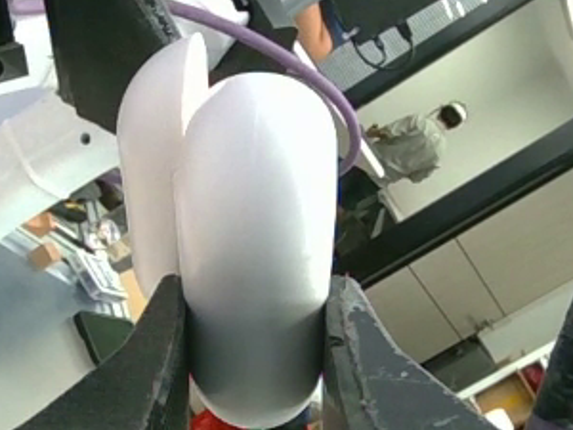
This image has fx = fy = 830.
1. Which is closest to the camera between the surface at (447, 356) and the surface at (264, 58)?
surface at (264, 58)
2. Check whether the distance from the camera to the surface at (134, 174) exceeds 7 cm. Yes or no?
Yes.
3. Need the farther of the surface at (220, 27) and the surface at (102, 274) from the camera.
surface at (102, 274)
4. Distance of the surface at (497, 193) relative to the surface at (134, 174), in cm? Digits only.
422
